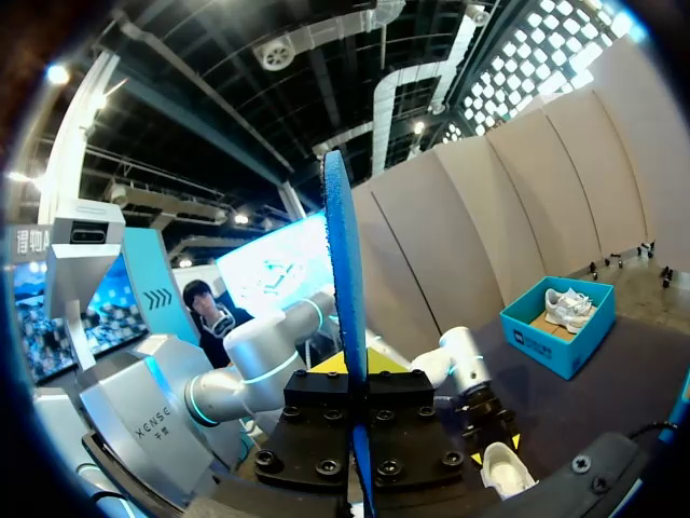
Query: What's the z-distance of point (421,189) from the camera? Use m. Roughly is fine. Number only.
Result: 1.8
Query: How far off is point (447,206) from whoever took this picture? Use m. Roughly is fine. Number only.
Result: 1.8
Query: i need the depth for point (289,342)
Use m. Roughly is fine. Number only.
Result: 0.4
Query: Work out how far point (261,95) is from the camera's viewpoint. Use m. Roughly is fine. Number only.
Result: 3.0
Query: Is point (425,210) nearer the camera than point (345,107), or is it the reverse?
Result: point (425,210)
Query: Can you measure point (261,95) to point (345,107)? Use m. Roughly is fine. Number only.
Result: 2.0
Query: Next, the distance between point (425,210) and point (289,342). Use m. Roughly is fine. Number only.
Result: 1.7
